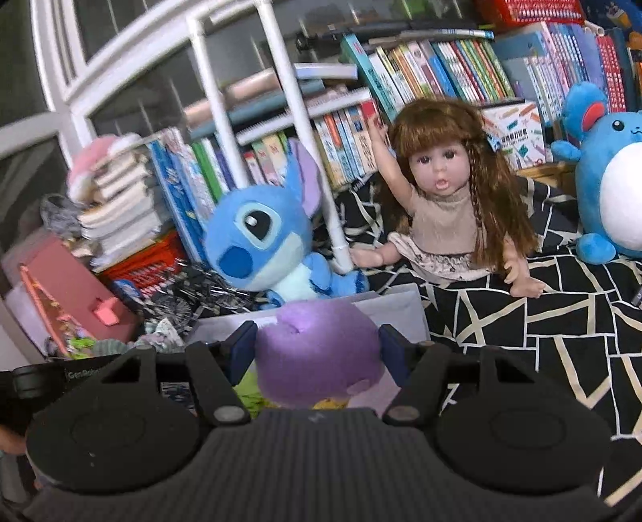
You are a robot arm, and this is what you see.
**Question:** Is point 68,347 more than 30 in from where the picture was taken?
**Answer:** No.

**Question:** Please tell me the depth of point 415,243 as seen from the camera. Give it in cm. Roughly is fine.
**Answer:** 37 cm.

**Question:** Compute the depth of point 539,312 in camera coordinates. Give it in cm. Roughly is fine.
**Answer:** 25 cm.

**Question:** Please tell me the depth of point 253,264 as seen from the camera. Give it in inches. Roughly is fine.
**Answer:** 13 in.

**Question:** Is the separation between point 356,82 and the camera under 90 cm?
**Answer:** Yes.

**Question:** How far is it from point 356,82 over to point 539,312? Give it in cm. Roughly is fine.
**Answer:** 38 cm.

